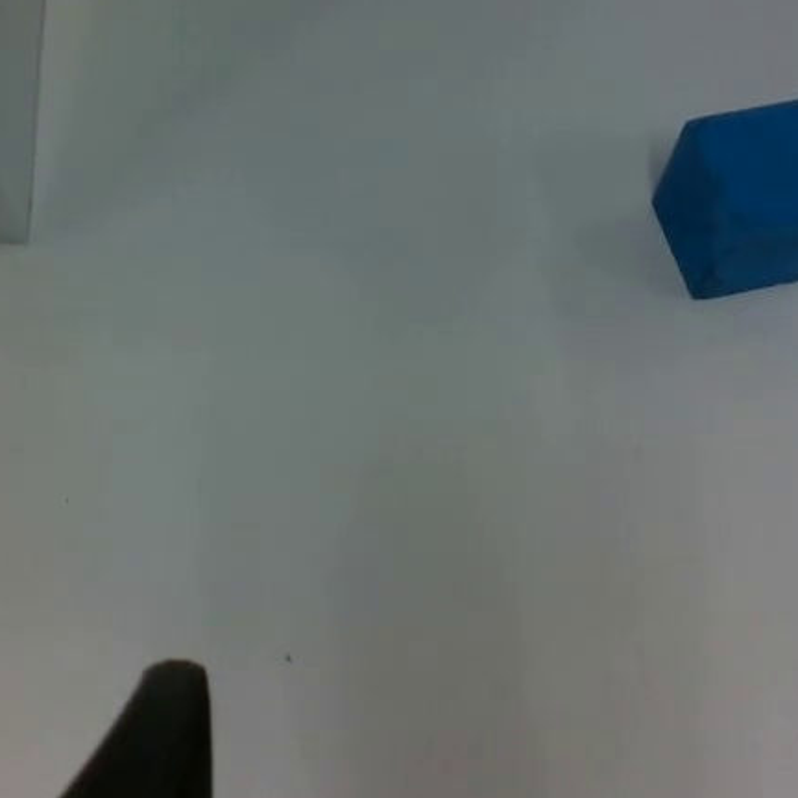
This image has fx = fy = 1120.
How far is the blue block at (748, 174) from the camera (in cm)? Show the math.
Actual span ≈ 6.9 cm
Edges: (736, 111), (772, 286)
Span in the image = √((772 - 736)² + (286 - 111)²) = 179 px
Depth = focal length · actual span / span in the image = 1120 · 6.9 / 179 = 43.2 cm
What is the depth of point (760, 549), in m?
0.398
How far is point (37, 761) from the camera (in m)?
0.381
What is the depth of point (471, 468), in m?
0.415
